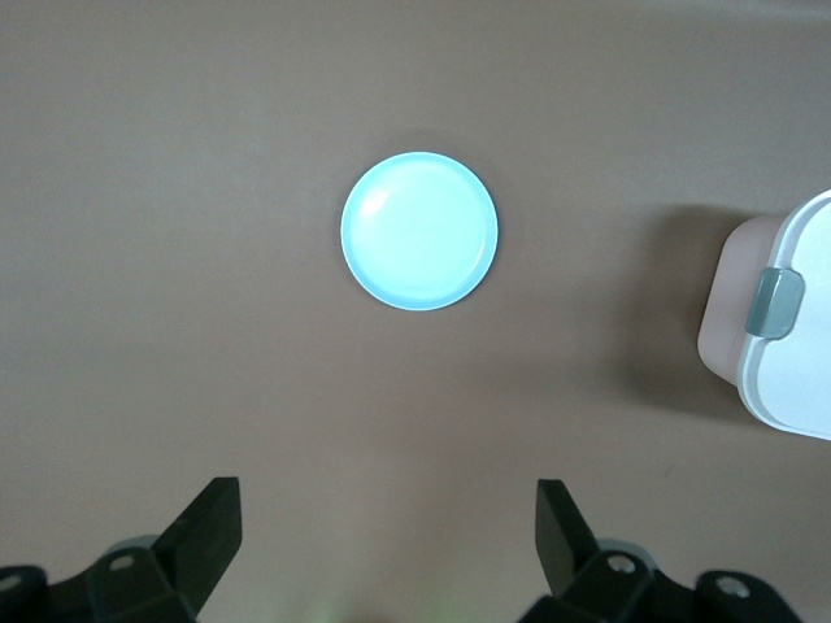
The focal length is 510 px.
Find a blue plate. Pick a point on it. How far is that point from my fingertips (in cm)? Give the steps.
Where the fingertips would meet: at (388, 507), depth ~ 16.4 cm
Blue plate: at (420, 230), depth ~ 60.3 cm
Forward = object depth - fingertip depth = 60.3 - 16.4 = 43.9 cm
Right of the fingertips ~ 1.1 cm
Down from the fingertips ~ -16.6 cm
Distance = sqrt(forward**2 + right**2 + down**2) = sqrt(43.9**2 + 1.1**2 + (-16.6)**2) = 46.9 cm
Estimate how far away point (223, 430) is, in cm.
65.9
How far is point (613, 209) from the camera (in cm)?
60.2
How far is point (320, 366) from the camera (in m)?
0.64
